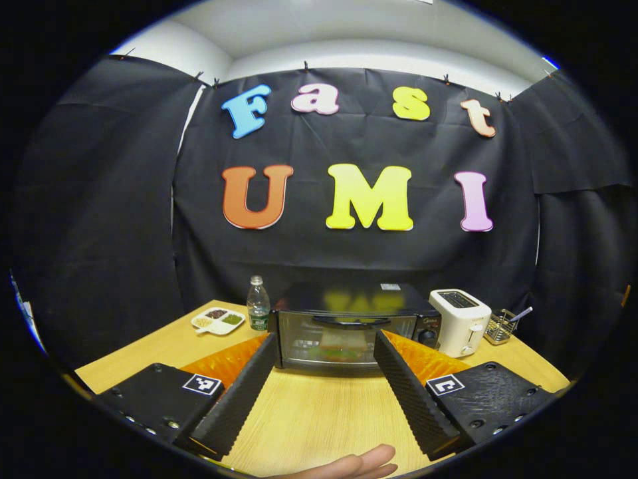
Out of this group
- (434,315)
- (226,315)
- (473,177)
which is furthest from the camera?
(473,177)

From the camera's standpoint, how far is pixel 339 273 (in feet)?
2.577

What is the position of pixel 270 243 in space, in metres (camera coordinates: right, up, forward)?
(-0.188, -0.016, 0.812)

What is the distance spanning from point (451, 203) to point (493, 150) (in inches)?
16.67

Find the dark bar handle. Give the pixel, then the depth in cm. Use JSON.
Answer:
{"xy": [351, 320], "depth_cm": 33.8}

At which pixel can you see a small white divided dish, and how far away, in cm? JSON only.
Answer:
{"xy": [218, 320], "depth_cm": 54.7}

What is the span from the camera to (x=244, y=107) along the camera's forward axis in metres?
0.801

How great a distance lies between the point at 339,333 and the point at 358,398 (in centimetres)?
16.5

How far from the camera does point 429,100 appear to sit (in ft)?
2.402

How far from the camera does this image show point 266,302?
1.704ft

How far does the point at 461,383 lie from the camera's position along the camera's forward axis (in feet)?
0.172

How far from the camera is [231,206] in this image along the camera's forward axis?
819 millimetres

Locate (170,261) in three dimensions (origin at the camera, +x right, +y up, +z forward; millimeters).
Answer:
(-652, -102, 761)

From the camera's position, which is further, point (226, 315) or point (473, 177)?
point (473, 177)

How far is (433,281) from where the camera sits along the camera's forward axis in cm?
73.2

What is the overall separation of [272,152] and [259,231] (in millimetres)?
384

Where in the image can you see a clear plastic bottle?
[258,305]

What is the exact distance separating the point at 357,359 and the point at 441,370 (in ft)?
1.152

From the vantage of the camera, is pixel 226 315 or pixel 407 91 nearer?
pixel 226 315

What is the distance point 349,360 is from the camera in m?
0.363
